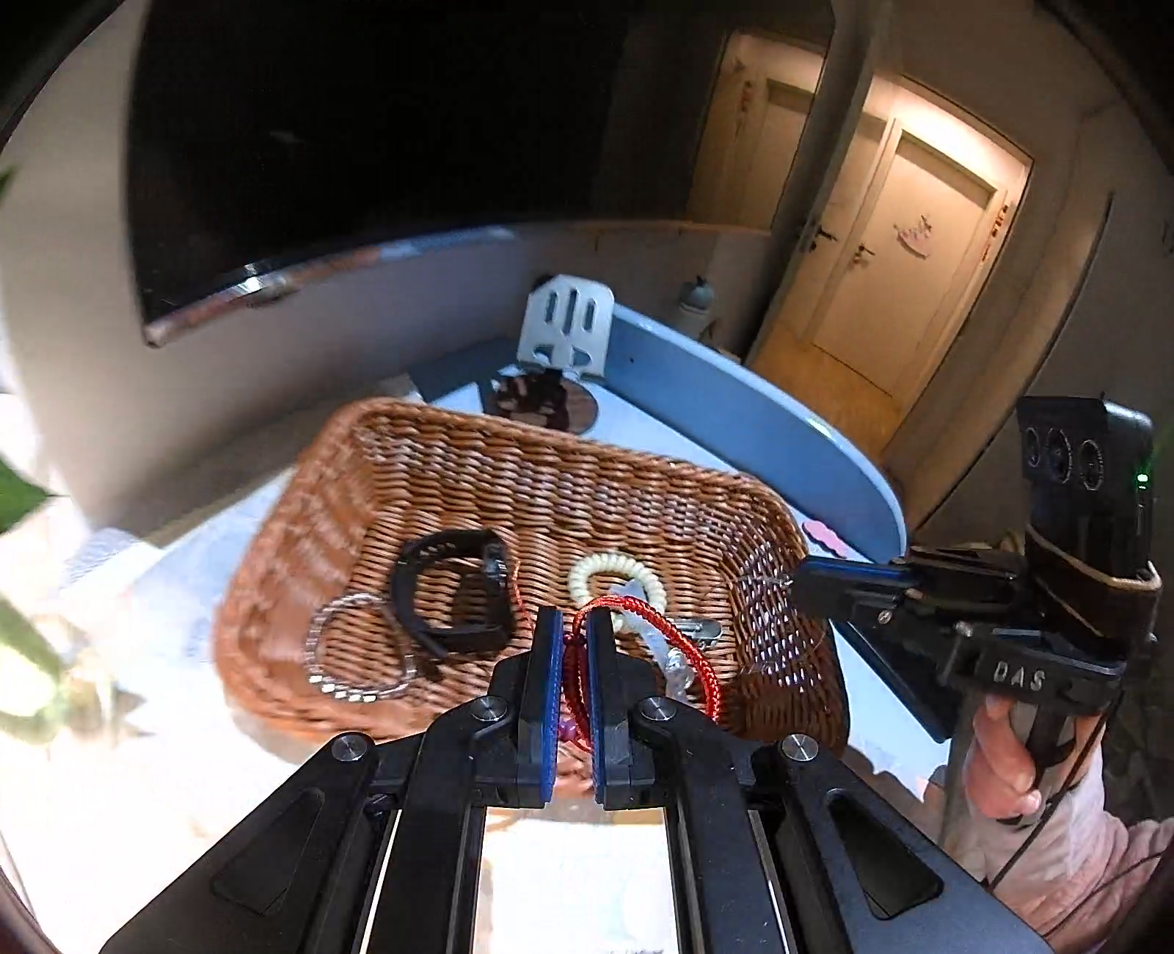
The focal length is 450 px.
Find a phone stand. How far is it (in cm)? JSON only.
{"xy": [566, 331], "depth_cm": 34.5}
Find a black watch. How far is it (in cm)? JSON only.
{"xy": [456, 588], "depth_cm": 23.7}
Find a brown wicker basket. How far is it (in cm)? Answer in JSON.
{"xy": [470, 470], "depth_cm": 27.2}
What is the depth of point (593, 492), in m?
0.281
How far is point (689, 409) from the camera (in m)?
0.413
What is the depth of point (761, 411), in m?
0.370
